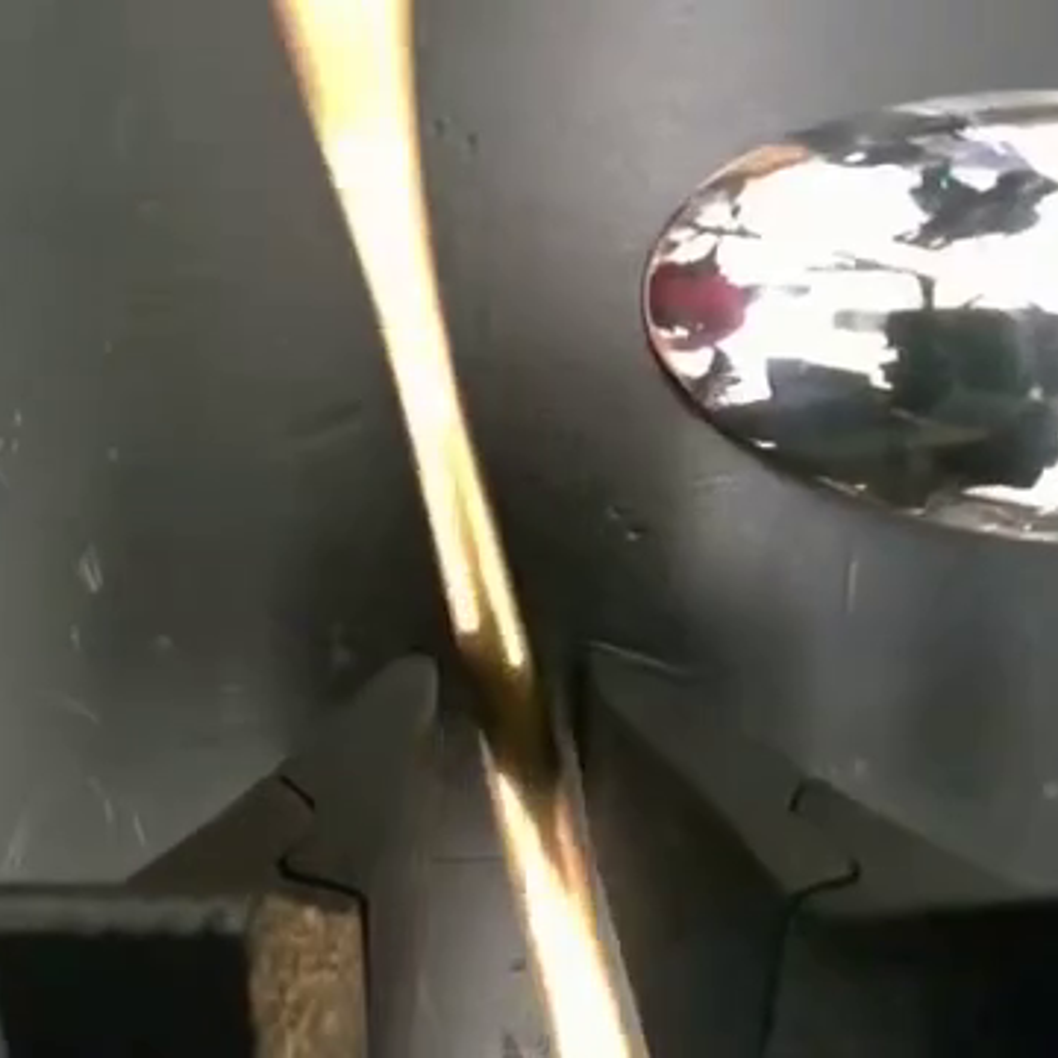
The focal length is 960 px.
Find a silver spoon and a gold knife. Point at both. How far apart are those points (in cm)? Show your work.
Silver spoon: pixel (997, 310), depth ≈ 8.8 cm
Gold knife: pixel (409, 383), depth ≈ 10.3 cm
Difference across the image ≈ 5.5 cm
Depth difference = 10.3 − 8.8 = 1.5 cm
Distance = √(difference across the image² + depth difference²) = √(5.5² + 1.5²) = 5.7 cm
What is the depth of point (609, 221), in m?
0.099
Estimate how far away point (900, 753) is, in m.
0.106
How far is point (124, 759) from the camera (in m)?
0.112
